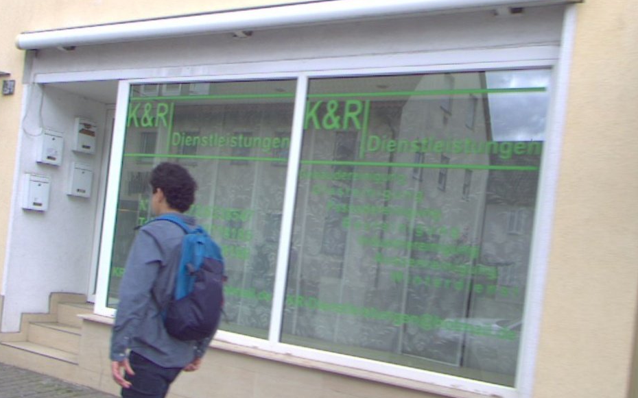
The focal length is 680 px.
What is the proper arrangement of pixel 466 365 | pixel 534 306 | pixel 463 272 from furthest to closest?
pixel 466 365
pixel 463 272
pixel 534 306

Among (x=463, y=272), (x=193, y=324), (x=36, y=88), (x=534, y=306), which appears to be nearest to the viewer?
(x=193, y=324)

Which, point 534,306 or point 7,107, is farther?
point 7,107

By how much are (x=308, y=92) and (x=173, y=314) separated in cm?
236

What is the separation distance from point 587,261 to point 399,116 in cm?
218

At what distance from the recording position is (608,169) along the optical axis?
381cm

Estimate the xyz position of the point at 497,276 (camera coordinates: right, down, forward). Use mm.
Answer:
(1102, 461, 4138)

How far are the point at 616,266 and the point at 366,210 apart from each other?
7.45ft

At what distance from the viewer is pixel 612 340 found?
364 cm

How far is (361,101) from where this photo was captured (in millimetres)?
4735

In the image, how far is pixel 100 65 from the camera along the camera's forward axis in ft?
20.2

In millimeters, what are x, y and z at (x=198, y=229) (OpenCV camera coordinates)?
(-579, 147, 3259)

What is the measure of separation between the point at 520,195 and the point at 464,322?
99 cm

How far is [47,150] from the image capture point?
6565 mm

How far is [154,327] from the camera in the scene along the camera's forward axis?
3.02m

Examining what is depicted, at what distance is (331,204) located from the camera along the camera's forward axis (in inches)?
227

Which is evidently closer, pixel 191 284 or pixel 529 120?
pixel 191 284

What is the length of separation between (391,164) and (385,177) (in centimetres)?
9

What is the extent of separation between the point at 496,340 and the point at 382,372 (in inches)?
32.6

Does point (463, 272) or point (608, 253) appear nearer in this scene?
point (608, 253)

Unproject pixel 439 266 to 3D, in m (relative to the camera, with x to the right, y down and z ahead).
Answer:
(0.85, 0.46, 4.76)

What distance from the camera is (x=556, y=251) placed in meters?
3.86

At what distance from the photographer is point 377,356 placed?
508 centimetres
